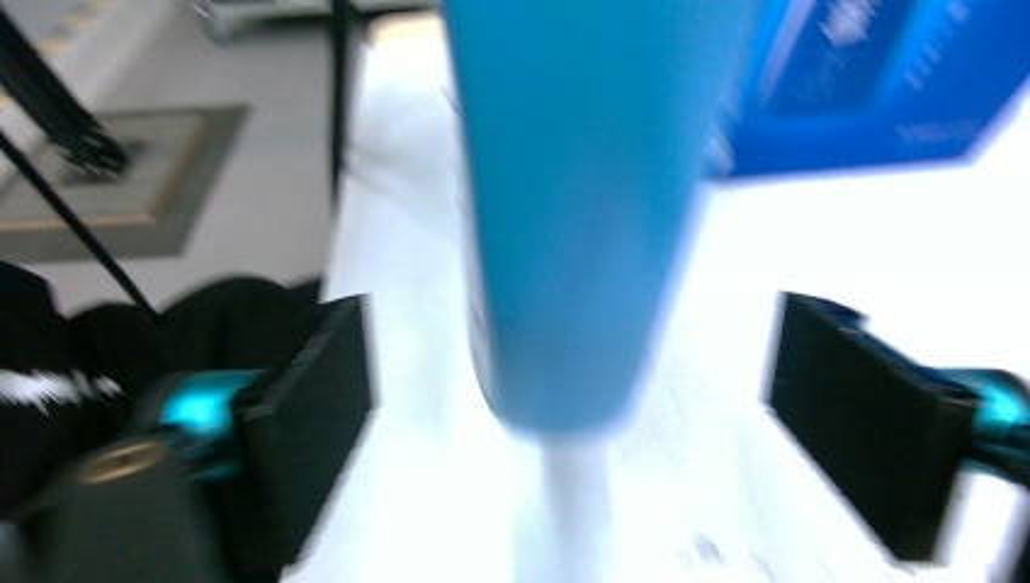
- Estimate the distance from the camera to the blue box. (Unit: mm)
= 260
